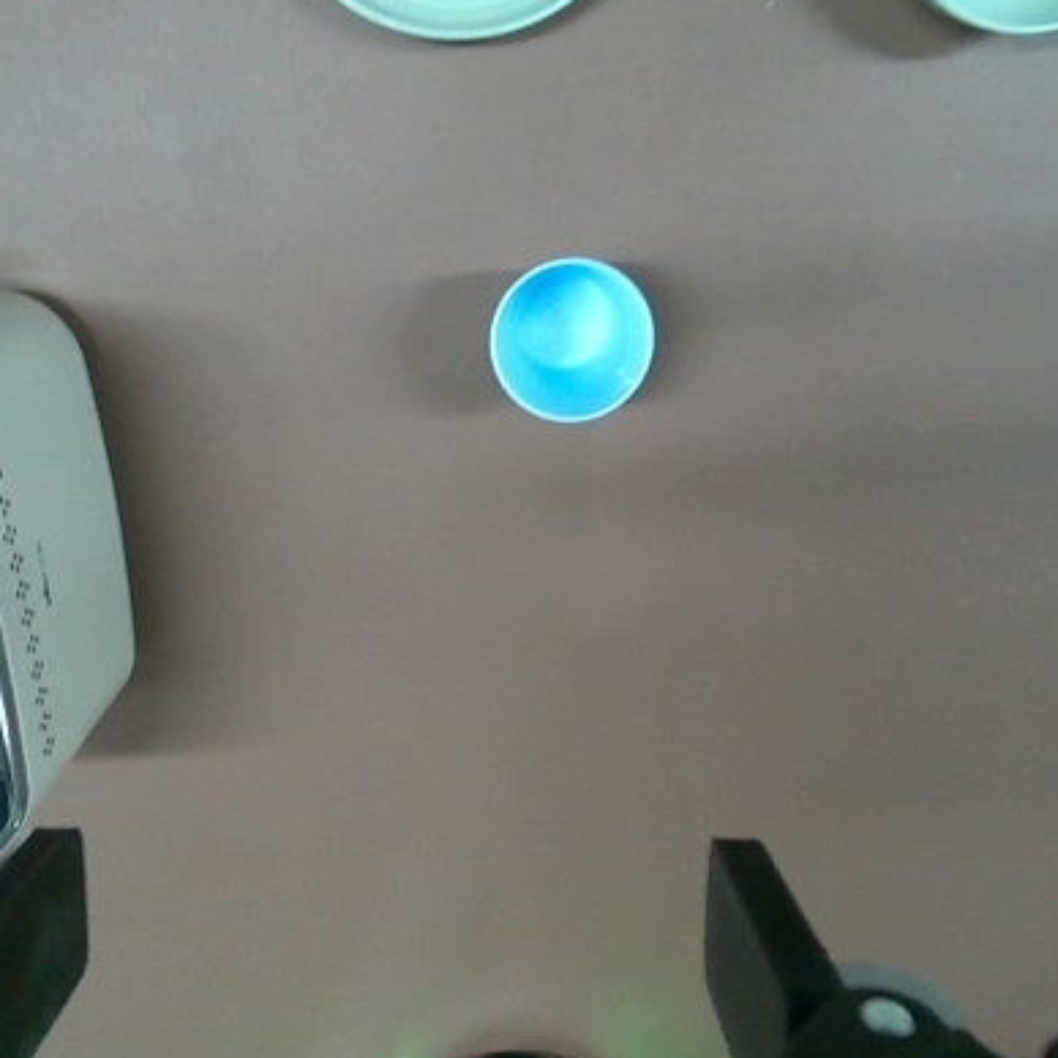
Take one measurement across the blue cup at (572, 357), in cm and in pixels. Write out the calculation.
Physical span ≈ 8.5 cm
Edges: (572, 260), (572, 421)
Span in the image = 421 − 260 = 161 px
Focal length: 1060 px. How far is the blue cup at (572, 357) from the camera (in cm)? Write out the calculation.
Depth = focal length × physical span ÷ span in the image = 1060 × 8.5 ÷ 161 = 56.0 cm
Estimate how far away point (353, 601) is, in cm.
62.8
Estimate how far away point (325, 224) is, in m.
0.57
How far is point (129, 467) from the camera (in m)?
0.61
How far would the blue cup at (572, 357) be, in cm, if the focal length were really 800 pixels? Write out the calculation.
Depth = focal length × physical span ÷ span in the image = 800 × 8.5 ÷ 161 = 42.2 cm
